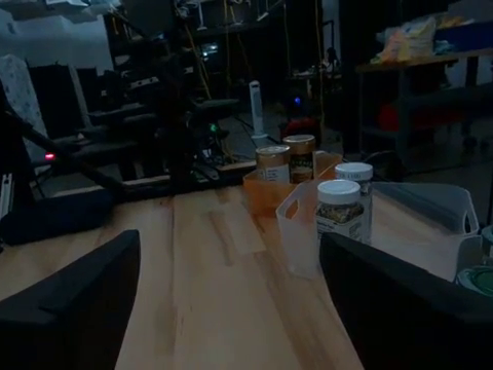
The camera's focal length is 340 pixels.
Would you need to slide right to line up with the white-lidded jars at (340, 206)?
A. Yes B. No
A
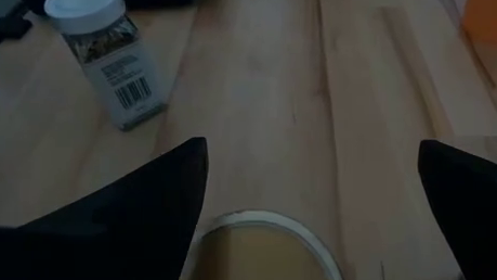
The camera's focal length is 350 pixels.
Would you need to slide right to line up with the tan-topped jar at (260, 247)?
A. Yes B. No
B
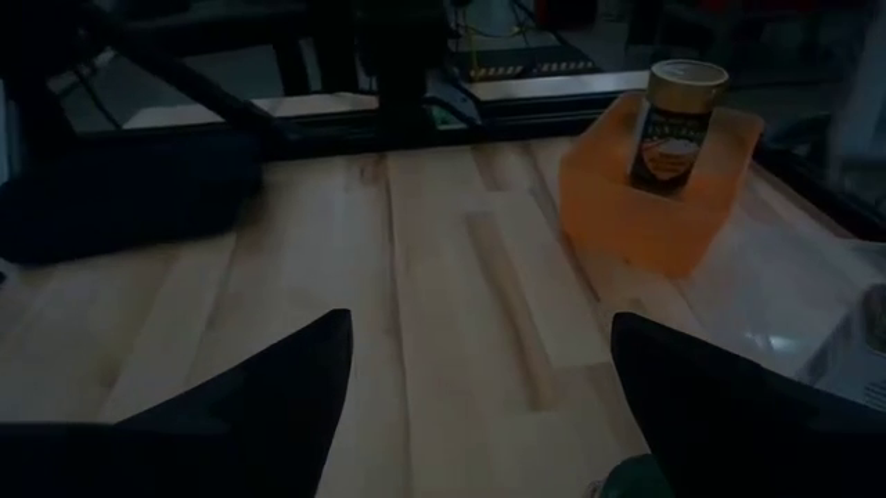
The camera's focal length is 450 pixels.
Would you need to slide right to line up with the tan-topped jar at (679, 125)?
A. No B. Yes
B
